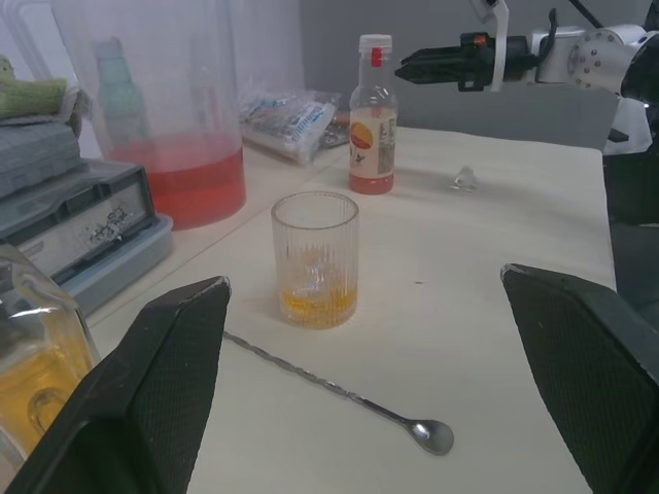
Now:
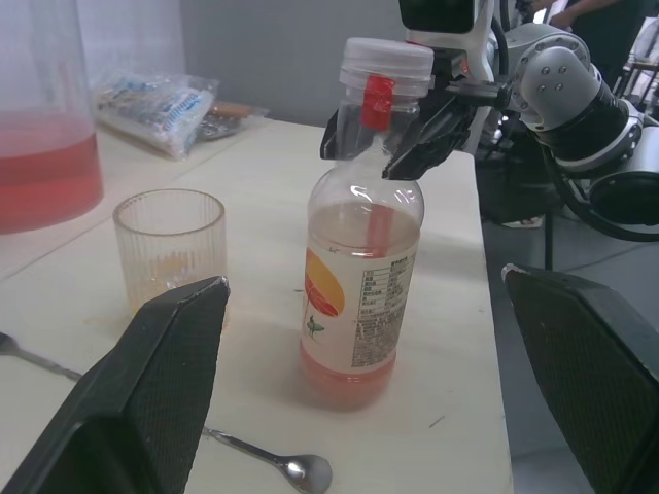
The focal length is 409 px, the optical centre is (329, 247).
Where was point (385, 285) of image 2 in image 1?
hidden
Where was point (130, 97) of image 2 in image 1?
[263, 113]
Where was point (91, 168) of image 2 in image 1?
[238, 176]
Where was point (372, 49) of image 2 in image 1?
moved
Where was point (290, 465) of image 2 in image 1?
[417, 427]
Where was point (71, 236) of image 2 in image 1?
[225, 232]
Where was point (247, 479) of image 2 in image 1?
[380, 433]
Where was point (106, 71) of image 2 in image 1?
[243, 92]
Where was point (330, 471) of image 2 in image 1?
[451, 436]
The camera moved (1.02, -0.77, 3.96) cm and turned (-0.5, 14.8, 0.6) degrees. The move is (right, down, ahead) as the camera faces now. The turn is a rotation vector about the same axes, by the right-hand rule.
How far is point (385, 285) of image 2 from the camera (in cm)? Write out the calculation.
In image 1: hidden, so can't triangulate
Depth by eye ≈ 21.6 cm
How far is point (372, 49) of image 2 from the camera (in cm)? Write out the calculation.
In image 1: it moved, so can't triangulate
Depth by eye ≈ 17.4 cm
